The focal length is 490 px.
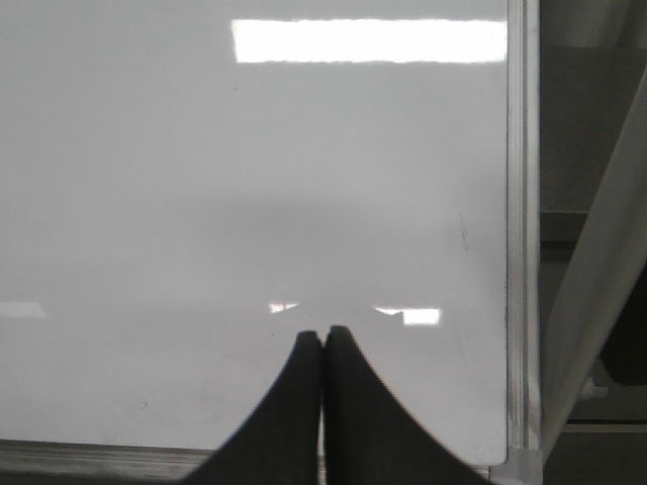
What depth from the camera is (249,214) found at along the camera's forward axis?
32.0 centimetres

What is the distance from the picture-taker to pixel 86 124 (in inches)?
12.76

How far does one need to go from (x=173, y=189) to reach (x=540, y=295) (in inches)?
9.54

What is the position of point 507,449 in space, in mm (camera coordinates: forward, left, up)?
(303, -109, -132)

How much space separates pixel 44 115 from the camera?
32.4 cm

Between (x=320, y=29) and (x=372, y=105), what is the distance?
2.38 inches

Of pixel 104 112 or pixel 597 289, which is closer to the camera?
pixel 597 289

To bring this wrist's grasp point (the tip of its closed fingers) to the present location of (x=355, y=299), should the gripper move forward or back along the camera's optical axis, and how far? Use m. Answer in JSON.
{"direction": "forward", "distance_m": 0.198}

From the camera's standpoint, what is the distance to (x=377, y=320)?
31.4 centimetres

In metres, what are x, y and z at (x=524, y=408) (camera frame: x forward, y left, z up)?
(0.302, -0.119, -0.107)

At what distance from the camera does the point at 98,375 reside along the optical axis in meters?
0.311

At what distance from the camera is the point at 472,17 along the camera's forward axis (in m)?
0.325

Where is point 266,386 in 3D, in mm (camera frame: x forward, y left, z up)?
(311, 38, -97)

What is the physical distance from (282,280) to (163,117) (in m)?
0.132

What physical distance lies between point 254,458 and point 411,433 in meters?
0.023

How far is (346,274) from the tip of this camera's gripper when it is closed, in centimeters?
19.9

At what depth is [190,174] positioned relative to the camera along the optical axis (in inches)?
12.66

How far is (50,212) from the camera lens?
32.0 cm

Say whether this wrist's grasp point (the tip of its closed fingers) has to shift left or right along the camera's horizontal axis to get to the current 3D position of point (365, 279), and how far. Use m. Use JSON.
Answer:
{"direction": "right", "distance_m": 0.024}

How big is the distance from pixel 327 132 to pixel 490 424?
0.210 m

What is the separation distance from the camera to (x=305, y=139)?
1.059 ft

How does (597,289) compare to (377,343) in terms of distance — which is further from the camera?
(377,343)

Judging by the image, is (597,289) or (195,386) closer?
(597,289)

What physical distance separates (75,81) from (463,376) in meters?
0.313

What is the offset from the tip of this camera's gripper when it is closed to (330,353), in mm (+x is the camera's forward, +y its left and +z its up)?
(-17, 0, 7)
